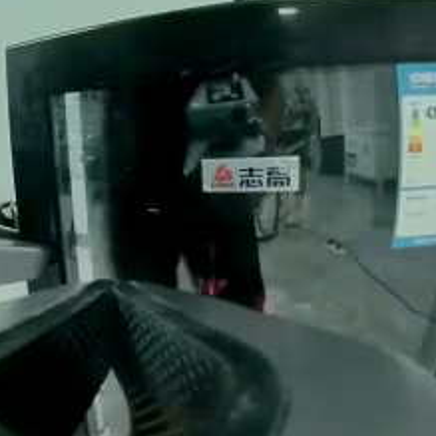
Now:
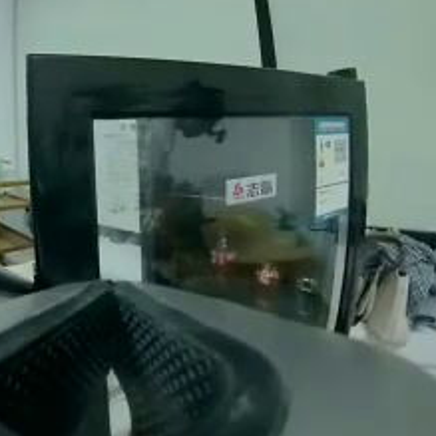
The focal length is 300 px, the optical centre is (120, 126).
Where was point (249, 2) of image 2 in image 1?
out of view
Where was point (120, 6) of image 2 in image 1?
out of view
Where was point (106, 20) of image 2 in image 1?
out of view
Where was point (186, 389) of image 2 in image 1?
on the gripper
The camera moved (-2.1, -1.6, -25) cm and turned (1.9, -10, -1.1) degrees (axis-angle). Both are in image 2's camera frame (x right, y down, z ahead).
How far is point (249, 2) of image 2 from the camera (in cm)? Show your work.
In image 1: out of view, so can't triangulate
Depth by eye ≈ 107.4 cm
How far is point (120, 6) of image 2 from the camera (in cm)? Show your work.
In image 1: out of view, so can't triangulate
Depth by eye ≈ 148.3 cm
